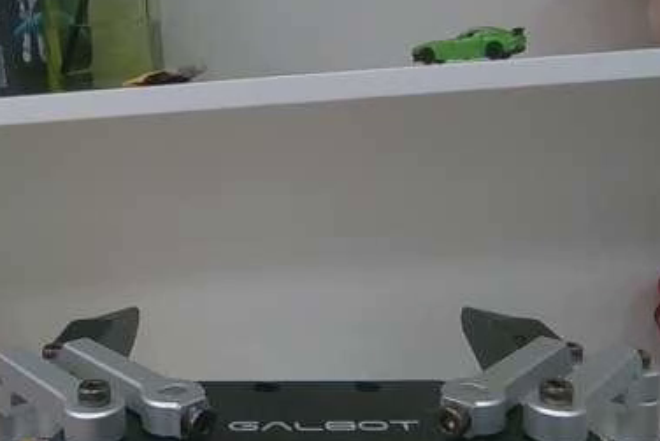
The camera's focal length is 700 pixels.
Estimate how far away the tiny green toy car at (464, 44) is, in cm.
50.0
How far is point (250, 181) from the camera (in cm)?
70.6
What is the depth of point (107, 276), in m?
0.72
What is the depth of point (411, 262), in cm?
71.3
